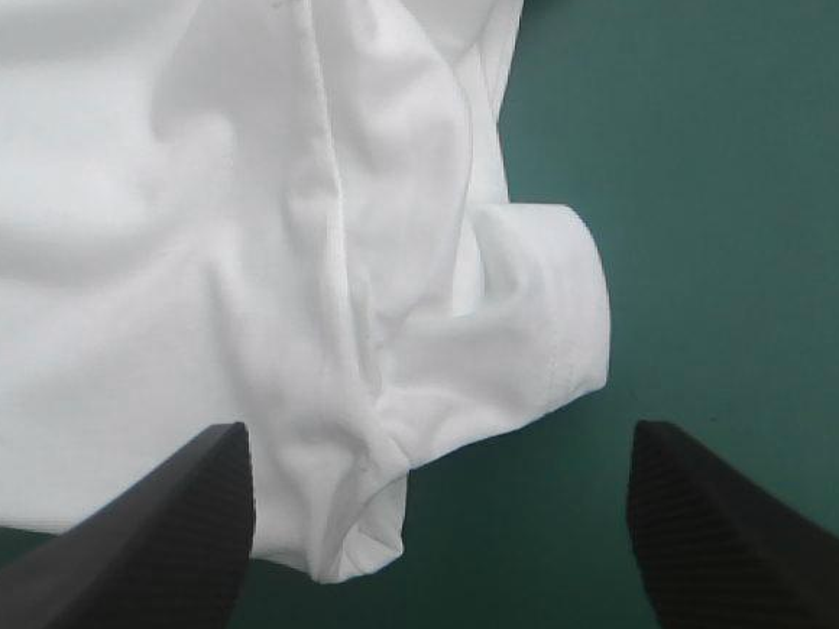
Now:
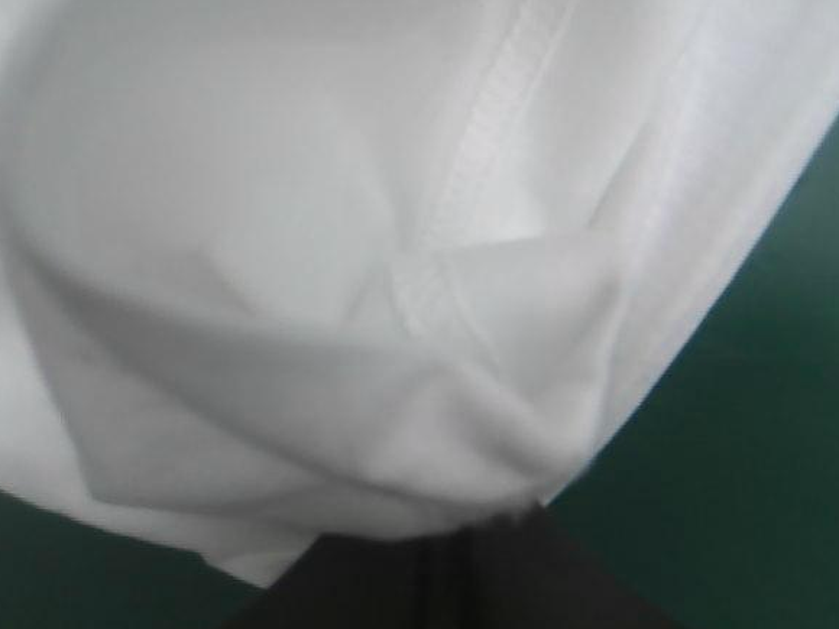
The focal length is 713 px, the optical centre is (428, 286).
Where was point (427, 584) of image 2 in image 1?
on the gripper
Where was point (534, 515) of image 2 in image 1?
on the gripper
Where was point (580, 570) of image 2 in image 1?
on the gripper
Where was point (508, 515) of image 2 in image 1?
on the gripper
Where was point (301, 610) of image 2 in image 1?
on the gripper
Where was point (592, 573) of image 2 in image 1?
on the gripper
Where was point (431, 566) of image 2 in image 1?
on the gripper
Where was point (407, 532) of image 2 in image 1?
on the gripper
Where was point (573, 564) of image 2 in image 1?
on the gripper
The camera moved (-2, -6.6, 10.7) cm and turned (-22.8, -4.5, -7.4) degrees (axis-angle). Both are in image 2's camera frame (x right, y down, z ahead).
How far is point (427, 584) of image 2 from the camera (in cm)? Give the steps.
In image 1: it moves with the camera, so can't triangulate
Estimated depth ≈ 10.2 cm
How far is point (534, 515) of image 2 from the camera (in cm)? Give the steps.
In image 1: it moves with the camera, so can't triangulate
Estimated depth ≈ 8.7 cm
